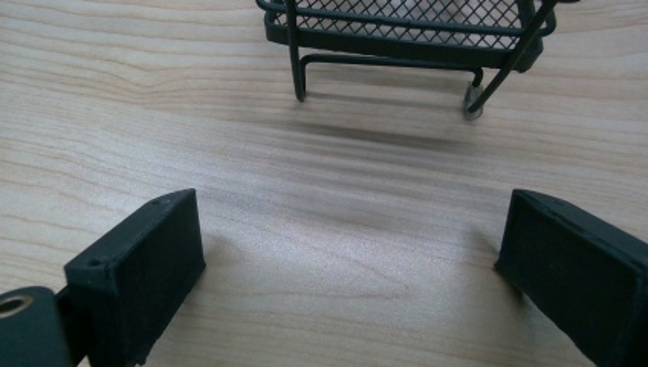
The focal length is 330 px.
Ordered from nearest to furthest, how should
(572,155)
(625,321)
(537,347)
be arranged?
1. (625,321)
2. (537,347)
3. (572,155)

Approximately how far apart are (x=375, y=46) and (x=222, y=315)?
8.7 cm

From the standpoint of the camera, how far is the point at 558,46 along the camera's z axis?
14.0 cm

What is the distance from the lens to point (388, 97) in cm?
12.7

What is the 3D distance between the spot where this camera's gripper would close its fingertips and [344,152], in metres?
0.02

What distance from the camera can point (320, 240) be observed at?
101mm

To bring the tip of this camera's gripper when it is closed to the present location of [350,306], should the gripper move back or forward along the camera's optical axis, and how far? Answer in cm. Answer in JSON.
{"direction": "back", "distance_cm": 2.0}

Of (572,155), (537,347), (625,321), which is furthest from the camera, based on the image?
(572,155)

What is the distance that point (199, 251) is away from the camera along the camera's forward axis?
9.2 centimetres

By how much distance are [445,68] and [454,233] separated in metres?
0.06

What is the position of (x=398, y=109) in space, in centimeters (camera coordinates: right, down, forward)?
(2.8, -2.8, 12.4)

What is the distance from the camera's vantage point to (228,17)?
0.15m

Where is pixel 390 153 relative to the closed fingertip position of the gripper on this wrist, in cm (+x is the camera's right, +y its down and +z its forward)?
(1.5, -1.7, 0.3)

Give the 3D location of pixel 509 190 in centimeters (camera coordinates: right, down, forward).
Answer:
(6.1, 0.2, 10.9)

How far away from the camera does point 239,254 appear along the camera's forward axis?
99mm

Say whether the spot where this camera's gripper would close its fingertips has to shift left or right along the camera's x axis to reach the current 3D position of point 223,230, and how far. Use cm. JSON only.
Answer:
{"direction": "left", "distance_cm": 3.9}

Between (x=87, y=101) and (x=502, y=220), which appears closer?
(x=502, y=220)

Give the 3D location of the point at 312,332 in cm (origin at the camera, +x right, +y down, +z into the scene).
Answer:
(-0.3, 4.0, 8.9)

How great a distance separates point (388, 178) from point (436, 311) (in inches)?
1.69

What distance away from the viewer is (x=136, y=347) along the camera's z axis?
61 mm

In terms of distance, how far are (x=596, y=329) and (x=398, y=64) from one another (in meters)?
0.10

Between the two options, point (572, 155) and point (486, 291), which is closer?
point (486, 291)

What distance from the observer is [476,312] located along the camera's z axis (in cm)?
9.2

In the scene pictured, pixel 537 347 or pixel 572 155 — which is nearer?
pixel 537 347

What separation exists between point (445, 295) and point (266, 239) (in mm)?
54

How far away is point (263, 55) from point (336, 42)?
52 mm

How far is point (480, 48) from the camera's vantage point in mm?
91
